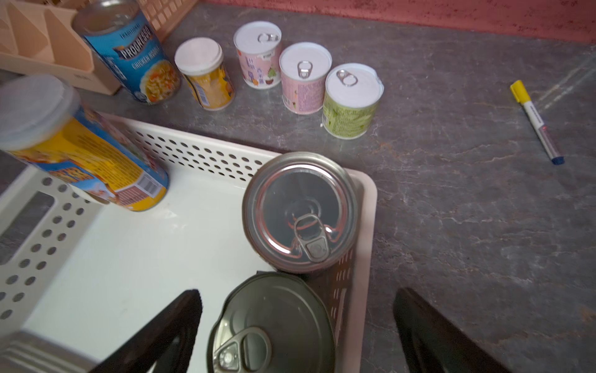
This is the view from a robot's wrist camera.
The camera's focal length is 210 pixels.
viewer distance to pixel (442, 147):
30 cm
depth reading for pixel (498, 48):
39 cm
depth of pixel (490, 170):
28 cm
